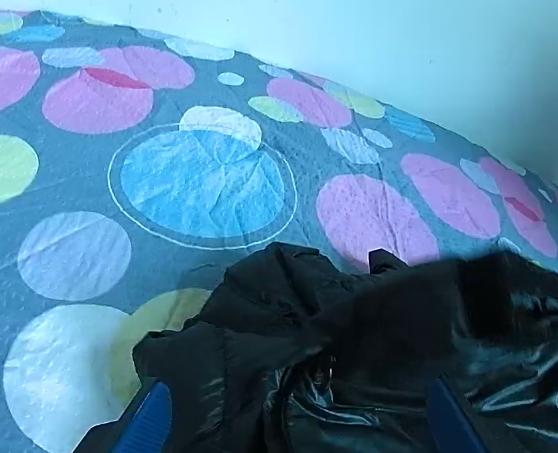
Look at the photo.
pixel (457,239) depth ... 42.0 cm.
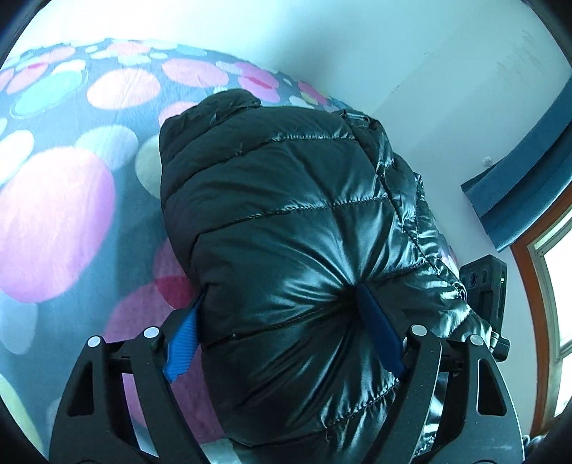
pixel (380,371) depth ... 8.8 cm.
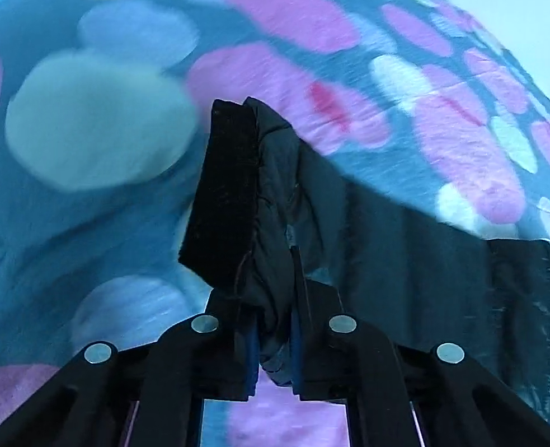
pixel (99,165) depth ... 15.6 cm.
